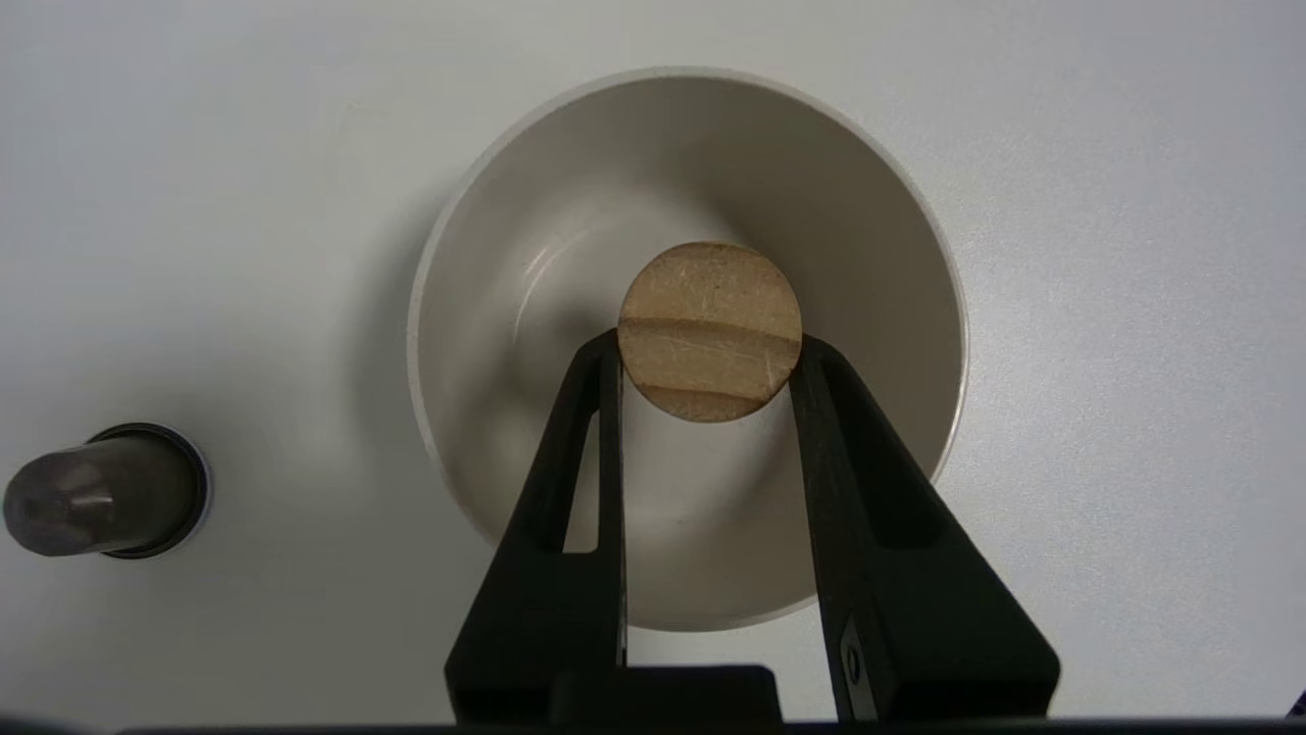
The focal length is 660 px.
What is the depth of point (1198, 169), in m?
0.214
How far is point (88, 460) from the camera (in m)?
0.156
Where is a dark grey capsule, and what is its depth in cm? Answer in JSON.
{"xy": [102, 489], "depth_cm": 15.5}
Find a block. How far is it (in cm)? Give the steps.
Position in the image: (709, 331)
Endpoints: (616, 332), (802, 332)
Size in pixels = 802 − 616 = 186 px
True size ≈ 3.3 cm
Depth = focal length × true size ÷ size in pixels = 660 × 3.3 ÷ 186 = 11.7 cm
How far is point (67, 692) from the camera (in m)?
0.176
